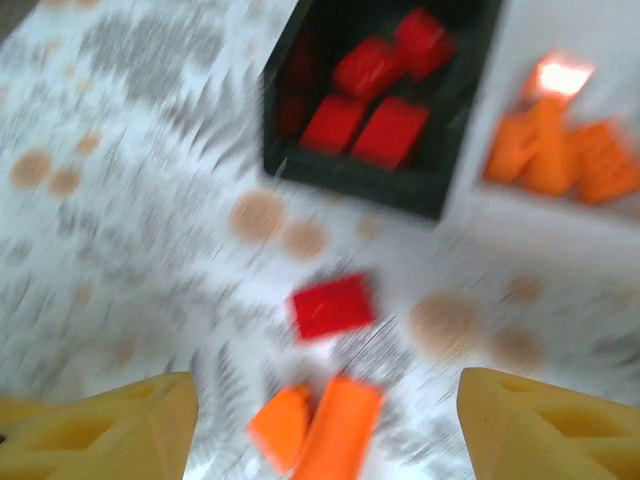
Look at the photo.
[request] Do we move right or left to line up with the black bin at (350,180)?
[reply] Right.
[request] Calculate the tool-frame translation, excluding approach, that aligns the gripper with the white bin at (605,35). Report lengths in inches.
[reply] Right: 8.2 inches / up: 3.4 inches.
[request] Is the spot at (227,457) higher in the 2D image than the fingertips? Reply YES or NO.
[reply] NO.
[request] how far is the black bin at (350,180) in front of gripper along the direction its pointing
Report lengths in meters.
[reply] 0.161 meters.
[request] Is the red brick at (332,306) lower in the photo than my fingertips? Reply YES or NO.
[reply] NO.
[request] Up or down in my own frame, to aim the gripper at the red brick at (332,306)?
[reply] Down.
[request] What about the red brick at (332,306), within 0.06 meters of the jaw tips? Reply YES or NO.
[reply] NO.
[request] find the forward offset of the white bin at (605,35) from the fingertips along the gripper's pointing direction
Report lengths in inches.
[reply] 9.8 inches.
